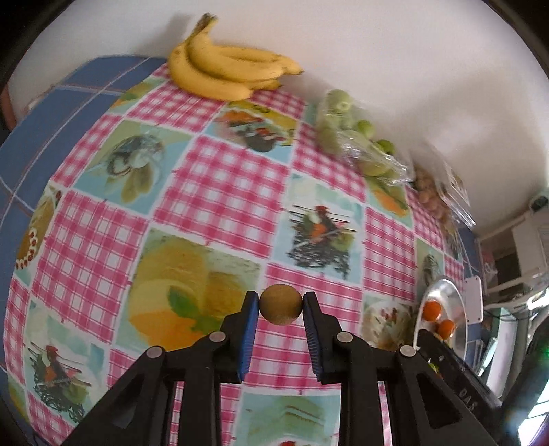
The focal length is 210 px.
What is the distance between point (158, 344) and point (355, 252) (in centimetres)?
24.2

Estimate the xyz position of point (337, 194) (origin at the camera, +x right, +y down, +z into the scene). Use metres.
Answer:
(0.080, -0.063, 0.271)

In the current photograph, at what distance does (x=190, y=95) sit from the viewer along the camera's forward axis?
9.85 inches

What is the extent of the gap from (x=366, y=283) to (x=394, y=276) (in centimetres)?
6.1

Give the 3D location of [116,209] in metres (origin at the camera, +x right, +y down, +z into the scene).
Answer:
(-0.162, -0.032, 0.164)

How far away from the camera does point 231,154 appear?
0.763ft

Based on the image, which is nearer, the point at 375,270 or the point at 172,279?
the point at 172,279

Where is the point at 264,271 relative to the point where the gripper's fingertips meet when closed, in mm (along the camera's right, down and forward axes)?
(-13, -5, 73)

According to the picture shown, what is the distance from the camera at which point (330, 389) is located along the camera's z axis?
0.598 ft

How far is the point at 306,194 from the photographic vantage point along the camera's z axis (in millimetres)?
253

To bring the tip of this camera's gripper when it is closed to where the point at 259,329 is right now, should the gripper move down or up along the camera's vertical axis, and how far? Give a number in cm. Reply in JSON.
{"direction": "down", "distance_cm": 4.6}

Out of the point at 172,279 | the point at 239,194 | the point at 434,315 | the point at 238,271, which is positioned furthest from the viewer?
the point at 434,315

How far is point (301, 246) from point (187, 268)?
0.395 feet

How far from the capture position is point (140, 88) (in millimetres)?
219

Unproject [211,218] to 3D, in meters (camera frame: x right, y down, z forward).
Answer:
(-0.066, -0.023, 0.201)

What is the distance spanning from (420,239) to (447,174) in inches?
6.60

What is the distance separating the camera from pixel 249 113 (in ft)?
0.903

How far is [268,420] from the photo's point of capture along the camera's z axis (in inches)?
5.89

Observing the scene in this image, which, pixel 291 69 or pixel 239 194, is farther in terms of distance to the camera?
pixel 291 69

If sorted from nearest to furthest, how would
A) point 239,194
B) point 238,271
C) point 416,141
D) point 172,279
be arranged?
point 172,279
point 238,271
point 239,194
point 416,141

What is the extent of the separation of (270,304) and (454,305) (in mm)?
409

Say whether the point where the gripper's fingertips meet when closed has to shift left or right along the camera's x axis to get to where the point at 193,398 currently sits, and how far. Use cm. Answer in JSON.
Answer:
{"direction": "left", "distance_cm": 2.4}

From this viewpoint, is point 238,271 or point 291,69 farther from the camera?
point 291,69

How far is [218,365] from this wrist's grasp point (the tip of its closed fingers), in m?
0.071

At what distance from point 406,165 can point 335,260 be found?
223mm

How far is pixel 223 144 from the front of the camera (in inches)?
9.18

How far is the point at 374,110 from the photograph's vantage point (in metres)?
0.330
